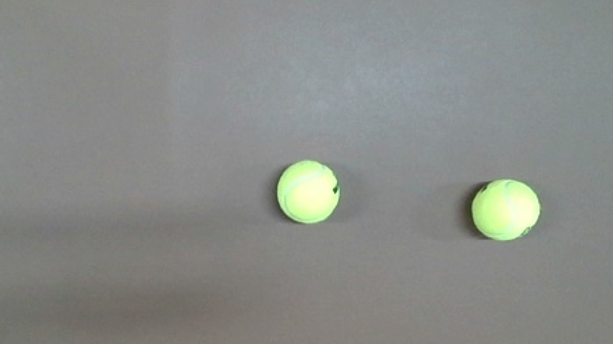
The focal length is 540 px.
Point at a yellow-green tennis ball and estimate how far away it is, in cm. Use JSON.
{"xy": [308, 194], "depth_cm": 55.5}
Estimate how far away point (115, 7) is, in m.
0.581
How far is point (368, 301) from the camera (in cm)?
63.3
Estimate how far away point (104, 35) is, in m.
0.586
